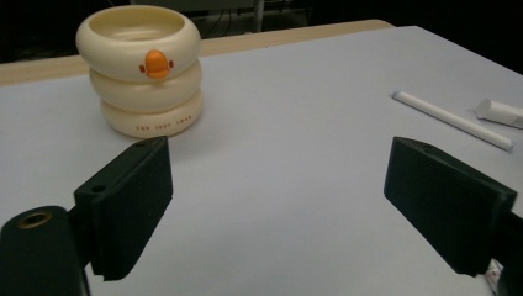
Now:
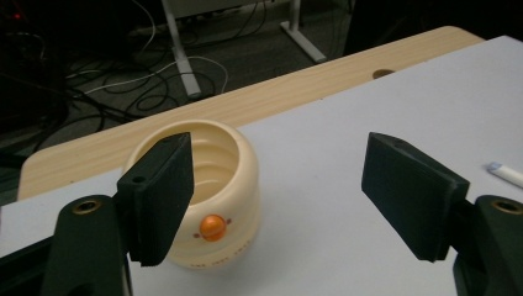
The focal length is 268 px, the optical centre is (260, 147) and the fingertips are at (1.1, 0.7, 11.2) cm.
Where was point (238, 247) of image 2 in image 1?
[181, 117]
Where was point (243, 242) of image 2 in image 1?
[186, 115]
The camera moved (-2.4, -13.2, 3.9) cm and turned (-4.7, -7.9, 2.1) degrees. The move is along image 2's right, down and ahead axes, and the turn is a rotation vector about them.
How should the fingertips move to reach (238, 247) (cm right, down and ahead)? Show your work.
Same point in image 1: (181, 117)
Lens distortion: small
Corrected for the turn = (181, 117) rotated by (4.7, 7.9, -2.1) degrees = (218, 98)
Disparity in y = 98 - 247 = -149 px
Pixels from centre = 98 - 147 = -49 px
Depth = (focal length * move down - pixels from centre * move ahead) / disparity = (268 * (-13.2) - (-49) * 3.9) / (-149) = (-3537.6 - (-191.1)) / (-149) = -3346.5 / (-149) = 22.5 cm
Right of the camera = (x - centre x) * depth / focal length = (238 - 260) * 22.5 / 268 = -1.8 cm
Down from the camera = (y - centre y) * depth / focal length = (247 - 147) * 22.5 / 268 = 8.4 cm
From the fingertips = (right, down, depth) - fingertips = (-1.8, 8.4, 22.5) - (1.1, 0.7, 11.2) = (-2.9, 7.7, 11.3) cm
Between the fingers? no
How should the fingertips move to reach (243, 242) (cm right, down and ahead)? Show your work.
Same point in image 1: (186, 115)
Lens distortion: small
Corrected for the turn = (186, 115) rotated by (4.7, 7.9, -2.1) degrees = (222, 96)
Disparity in y = 96 - 242 = -146 px
Pixels from centre = 96 - 147 = -51 px
Depth = (focal length * move down - pixels from centre * move ahead) / disparity = (268 * (-13.2) - (-51) * 3.9) / (-146) = (-3537.6 - (-198.9)) / (-146) = -3338.7 / (-146) = 22.9 cm
Right of the camera = (x - centre x) * depth / focal length = (243 - 260) * 22.9 / 268 = -1.5 cm
Down from the camera = (y - centre y) * depth / focal length = (242 - 147) * 22.9 / 268 = 8.1 cm
From the fingertips = (right, down, depth) - fingertips = (-1.5, 8.1, 22.9) - (1.1, 0.7, 11.2) = (-2.6, 7.4, 11.7) cm
Between the fingers? no
